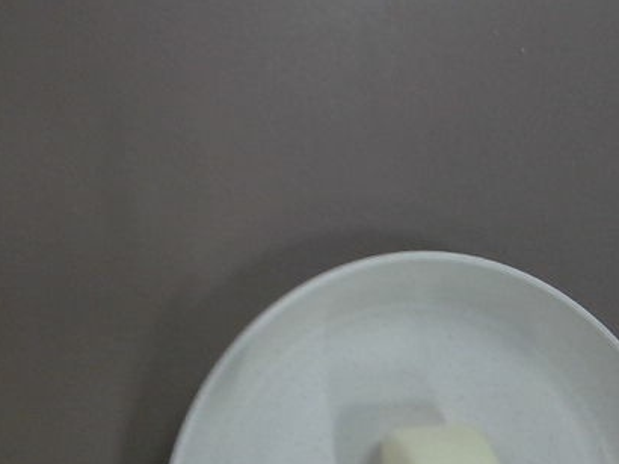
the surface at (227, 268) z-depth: 0.265 meters
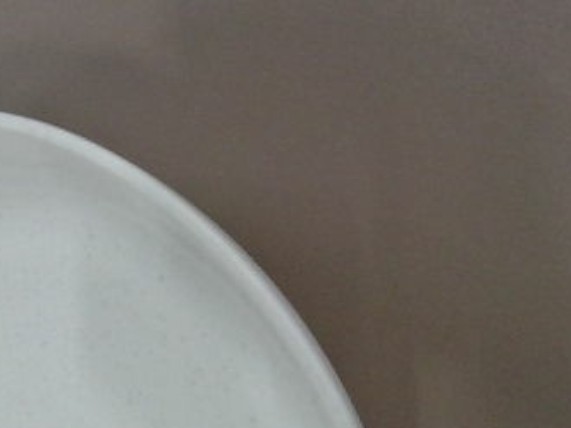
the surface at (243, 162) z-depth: 0.190 meters
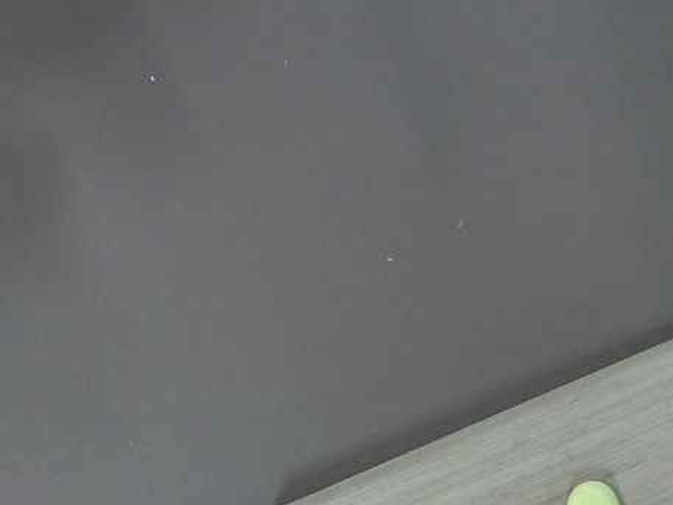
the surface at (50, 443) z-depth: 0.301 meters
